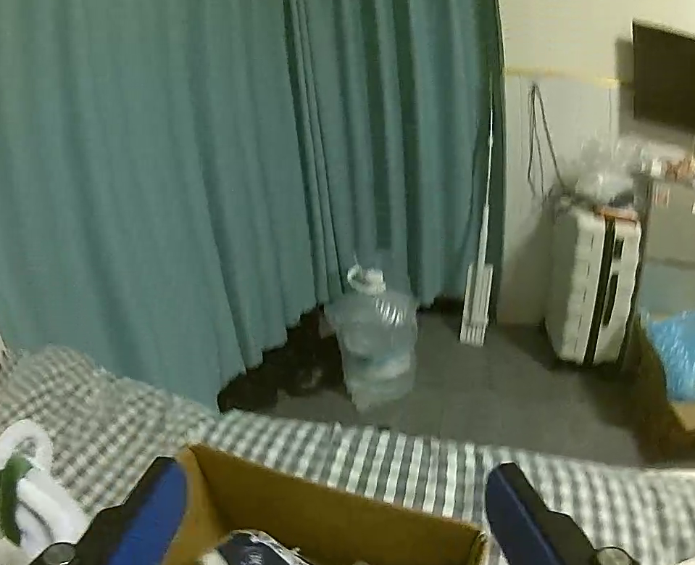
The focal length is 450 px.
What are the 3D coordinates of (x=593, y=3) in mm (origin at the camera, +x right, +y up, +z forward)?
(1005, 1196, 1383)

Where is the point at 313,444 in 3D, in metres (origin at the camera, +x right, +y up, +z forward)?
(-0.035, -0.166, 0.437)

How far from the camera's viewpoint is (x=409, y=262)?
210.6 cm

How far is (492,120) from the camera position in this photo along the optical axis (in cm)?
176.0

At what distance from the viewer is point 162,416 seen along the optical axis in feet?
1.62

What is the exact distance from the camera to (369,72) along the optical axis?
184.4cm

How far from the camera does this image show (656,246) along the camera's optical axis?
1.31m

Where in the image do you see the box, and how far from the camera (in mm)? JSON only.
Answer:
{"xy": [375, 518], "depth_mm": 244}

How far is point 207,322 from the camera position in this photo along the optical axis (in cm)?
139.4

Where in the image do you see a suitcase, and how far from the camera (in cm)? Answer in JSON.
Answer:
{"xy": [592, 293], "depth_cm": 143.9}

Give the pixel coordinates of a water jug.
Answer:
[375,344]

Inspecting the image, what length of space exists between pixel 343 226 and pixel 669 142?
154.7 cm

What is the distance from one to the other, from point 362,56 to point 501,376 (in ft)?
4.86

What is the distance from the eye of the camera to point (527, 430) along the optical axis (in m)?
1.35

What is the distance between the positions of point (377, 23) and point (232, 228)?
1113 millimetres

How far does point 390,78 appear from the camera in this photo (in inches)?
71.30

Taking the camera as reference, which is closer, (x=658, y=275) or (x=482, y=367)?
(x=658, y=275)

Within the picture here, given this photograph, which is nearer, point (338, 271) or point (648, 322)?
point (648, 322)

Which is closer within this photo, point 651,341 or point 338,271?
point 651,341

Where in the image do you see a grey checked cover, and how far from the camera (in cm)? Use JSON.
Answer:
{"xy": [105, 423], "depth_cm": 47.9}

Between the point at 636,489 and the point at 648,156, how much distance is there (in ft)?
5.38
